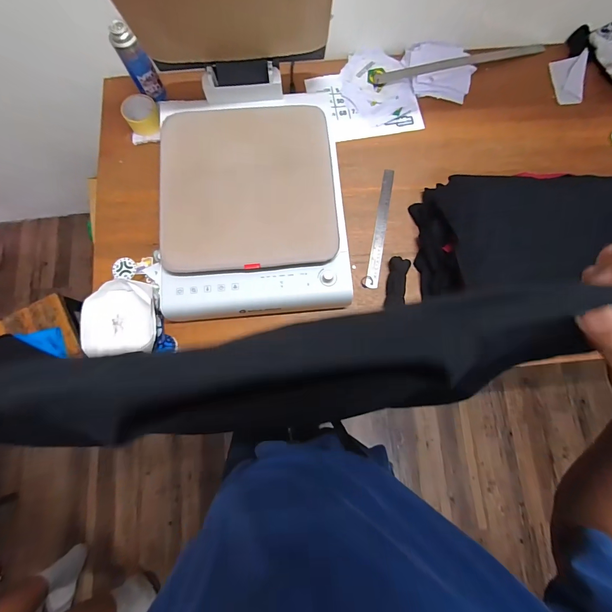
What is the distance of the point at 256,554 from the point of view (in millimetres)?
307

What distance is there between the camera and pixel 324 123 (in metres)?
0.739

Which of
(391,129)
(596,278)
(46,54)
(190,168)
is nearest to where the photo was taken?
(596,278)

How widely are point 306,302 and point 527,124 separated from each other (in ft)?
2.643

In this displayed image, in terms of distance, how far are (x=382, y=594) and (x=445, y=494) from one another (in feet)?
4.694

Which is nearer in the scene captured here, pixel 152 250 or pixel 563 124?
pixel 152 250

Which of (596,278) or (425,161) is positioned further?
(425,161)

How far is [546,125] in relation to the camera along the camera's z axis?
2.847 feet

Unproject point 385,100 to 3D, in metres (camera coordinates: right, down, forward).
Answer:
(0.217, -0.561, 0.858)

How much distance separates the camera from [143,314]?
2.491ft

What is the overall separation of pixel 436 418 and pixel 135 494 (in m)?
1.406

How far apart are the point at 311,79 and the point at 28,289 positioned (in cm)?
167.9

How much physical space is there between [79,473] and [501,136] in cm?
205.8

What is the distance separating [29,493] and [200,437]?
31.40 inches

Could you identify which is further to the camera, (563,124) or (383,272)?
(563,124)

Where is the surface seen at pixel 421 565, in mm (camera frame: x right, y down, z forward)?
(105, 236, 286)

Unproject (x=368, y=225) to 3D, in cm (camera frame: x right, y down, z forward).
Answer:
(15.9, -20.4, 79.9)

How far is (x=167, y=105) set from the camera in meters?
0.802

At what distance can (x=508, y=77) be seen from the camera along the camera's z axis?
35.02 inches

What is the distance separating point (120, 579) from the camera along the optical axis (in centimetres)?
138.0

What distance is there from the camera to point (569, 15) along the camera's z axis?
0.917 metres

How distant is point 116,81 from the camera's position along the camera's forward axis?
92.7 centimetres

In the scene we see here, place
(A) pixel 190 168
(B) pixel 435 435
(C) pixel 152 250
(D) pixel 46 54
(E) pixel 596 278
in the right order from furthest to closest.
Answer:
1. (D) pixel 46 54
2. (B) pixel 435 435
3. (C) pixel 152 250
4. (A) pixel 190 168
5. (E) pixel 596 278
